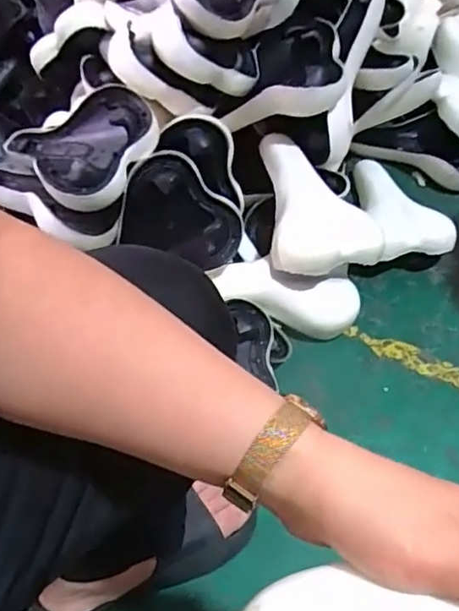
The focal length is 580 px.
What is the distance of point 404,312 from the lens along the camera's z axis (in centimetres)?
88.4

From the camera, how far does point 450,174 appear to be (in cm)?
100.0

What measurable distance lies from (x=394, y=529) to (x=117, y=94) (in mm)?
642

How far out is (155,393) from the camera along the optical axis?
0.895 feet

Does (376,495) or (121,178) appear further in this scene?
(121,178)

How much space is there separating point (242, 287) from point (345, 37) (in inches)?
14.97

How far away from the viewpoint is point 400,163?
40.10 inches

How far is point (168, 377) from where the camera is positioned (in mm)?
276

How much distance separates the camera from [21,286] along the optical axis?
0.919 ft

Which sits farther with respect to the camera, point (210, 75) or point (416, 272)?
point (416, 272)

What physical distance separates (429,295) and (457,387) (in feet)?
0.535

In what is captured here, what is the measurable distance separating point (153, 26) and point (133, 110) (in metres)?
0.131

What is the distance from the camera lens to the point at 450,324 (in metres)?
0.866

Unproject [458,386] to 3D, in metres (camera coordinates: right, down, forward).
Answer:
(0.325, 0.115, 0.803)

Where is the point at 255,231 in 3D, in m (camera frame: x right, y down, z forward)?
(0.043, -0.116, 0.930)

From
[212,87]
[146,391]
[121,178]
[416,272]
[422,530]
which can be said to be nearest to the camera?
[422,530]

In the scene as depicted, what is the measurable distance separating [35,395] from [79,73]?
811 mm

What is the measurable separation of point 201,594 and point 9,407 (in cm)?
46.7

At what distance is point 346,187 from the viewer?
85.2cm

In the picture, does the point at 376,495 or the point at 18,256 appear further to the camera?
the point at 18,256

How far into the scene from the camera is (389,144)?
1036 mm

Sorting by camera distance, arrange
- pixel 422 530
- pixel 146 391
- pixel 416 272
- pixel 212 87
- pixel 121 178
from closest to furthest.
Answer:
1. pixel 422 530
2. pixel 146 391
3. pixel 121 178
4. pixel 212 87
5. pixel 416 272

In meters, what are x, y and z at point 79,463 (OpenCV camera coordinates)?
(-0.090, 0.095, 0.350)
